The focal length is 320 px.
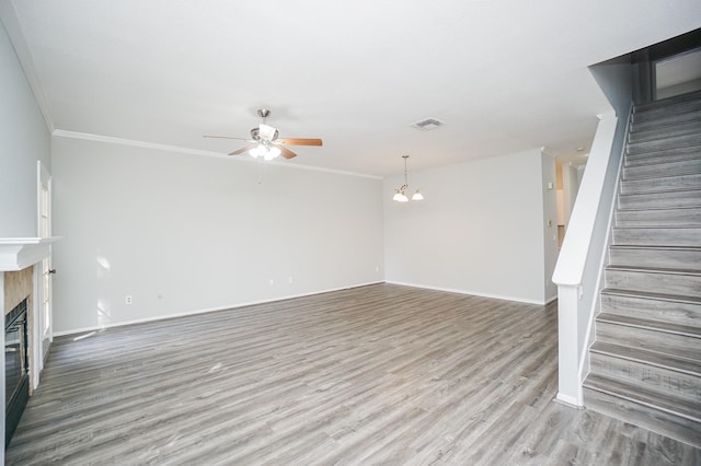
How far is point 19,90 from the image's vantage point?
8.18 ft

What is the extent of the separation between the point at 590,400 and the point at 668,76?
6.32m

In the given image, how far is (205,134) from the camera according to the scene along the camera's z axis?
15.0 ft

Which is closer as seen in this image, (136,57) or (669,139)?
(136,57)

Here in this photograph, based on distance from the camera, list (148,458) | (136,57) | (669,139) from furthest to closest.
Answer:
(669,139) > (136,57) > (148,458)

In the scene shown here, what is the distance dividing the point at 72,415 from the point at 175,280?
2.94 metres

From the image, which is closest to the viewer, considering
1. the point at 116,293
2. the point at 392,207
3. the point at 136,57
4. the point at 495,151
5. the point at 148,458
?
the point at 148,458

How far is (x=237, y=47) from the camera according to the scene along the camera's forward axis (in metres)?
2.47

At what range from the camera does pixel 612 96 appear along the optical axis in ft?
12.2

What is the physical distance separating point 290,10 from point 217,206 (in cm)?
426

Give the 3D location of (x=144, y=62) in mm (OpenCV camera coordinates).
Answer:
(-1720, -1419, 2672)

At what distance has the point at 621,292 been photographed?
2.95m

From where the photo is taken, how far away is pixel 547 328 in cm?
439

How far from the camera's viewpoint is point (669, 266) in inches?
119

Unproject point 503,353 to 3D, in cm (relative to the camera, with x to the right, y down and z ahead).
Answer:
(170, 135, 356)

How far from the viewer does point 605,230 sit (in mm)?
3322

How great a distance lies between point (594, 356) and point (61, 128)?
21.5ft

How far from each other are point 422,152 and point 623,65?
2.90 m

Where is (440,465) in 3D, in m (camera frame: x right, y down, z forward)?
(0.54, 1.40, 1.93)

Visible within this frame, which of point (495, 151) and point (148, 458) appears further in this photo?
point (495, 151)

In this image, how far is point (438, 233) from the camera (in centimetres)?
723

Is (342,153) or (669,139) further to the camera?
(342,153)

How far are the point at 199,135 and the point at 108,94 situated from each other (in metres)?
1.38
